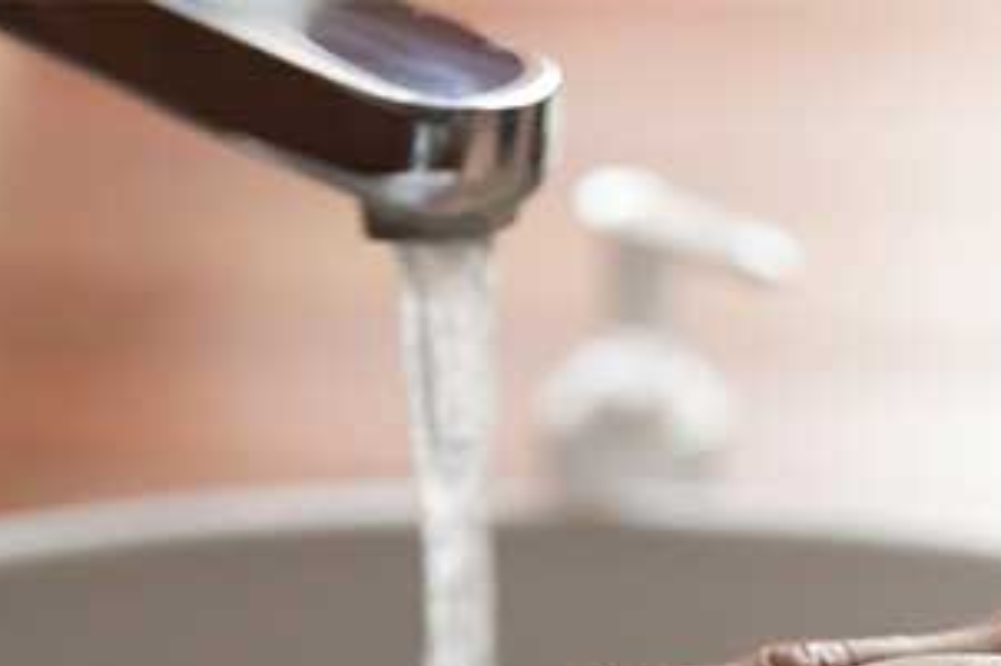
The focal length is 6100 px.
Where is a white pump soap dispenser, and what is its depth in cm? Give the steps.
Pixel: (638, 352)
Edge pixels: (608, 501), (684, 193)
Size in the image = √((684 - 608)² + (501 - 193)²) = 317 px
Real size ≈ 7.0 cm
Distance from the camera = focal length · real size / size in the image = 6100 · 7.0 / 317 = 134.7 cm
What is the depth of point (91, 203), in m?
1.802
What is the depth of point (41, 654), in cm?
116.0
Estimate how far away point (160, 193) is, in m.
1.822
